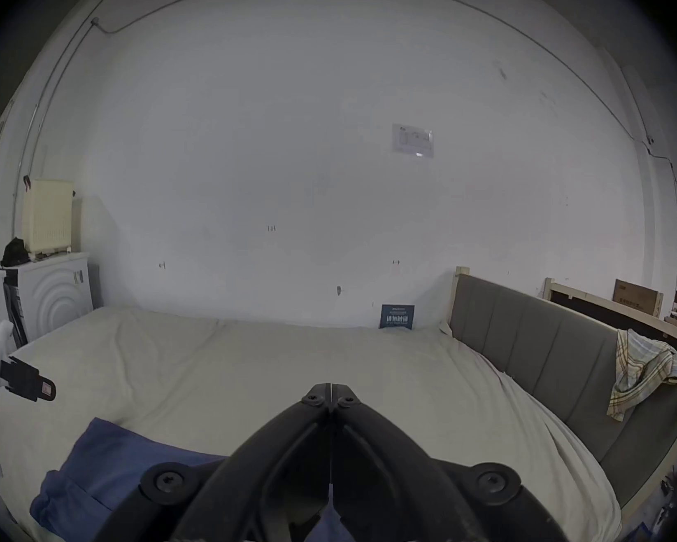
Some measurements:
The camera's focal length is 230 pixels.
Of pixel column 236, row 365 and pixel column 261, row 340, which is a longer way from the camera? pixel column 261, row 340
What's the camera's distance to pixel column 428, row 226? roughly 111.9 cm
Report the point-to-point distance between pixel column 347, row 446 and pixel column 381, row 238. roughly 108.4 cm
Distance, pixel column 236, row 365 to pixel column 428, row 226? roughly 104.8 cm
